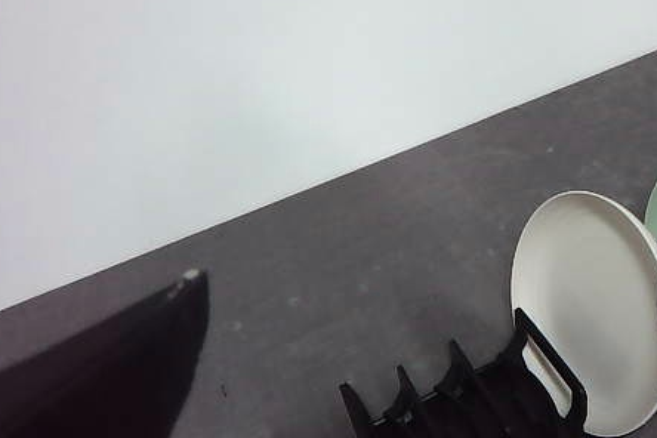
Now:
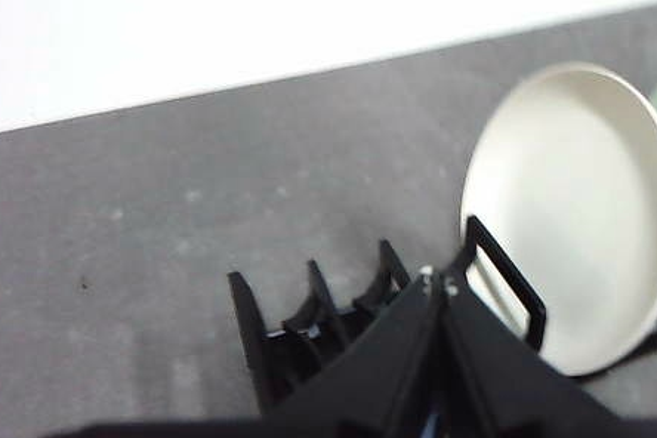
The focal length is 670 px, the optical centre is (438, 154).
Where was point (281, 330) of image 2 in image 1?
[383, 419]
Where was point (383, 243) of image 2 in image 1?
[451, 343]
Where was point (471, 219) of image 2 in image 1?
[518, 311]
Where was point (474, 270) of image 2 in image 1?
[527, 348]
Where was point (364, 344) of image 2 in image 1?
on the gripper
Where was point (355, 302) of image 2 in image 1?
[436, 388]
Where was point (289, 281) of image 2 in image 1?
[382, 370]
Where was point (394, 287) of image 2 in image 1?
[464, 376]
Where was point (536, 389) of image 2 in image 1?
on the gripper
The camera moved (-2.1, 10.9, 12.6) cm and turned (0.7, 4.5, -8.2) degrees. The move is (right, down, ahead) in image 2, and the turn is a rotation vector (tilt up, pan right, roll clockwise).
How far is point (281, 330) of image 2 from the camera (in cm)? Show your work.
In image 1: (383, 419)
Lens distortion: small
Without the rotation = (383, 419) rotated by (-0.7, -4.5, 8.2) degrees = (291, 417)
Shift in y = 417 - 330 = 87 px
Pixels from centre = 417 - 154 = 263 px
Depth = (focal length * move down - pixels from centre * move ahead) / shift = (670 * 10.9 - 263 * 12.6) / 87 = (7303 - 3313.8) / 87 = 3989.2 / 87 = 45.9 cm
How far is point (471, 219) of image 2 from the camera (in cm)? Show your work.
In image 1: (518, 311)
Lens distortion: small
Without the rotation = (518, 311) rotated by (-0.7, -4.5, 8.2) degrees = (442, 325)
Shift in y = 325 - 219 = 106 px
Pixels from centre = 325 - 154 = 171 px
Depth = (focal length * move down - pixels from centre * move ahead) / shift = (670 * 10.9 - 171 * 12.6) / 106 = (7303 - 2154.6) / 106 = 5148.4 / 106 = 48.6 cm
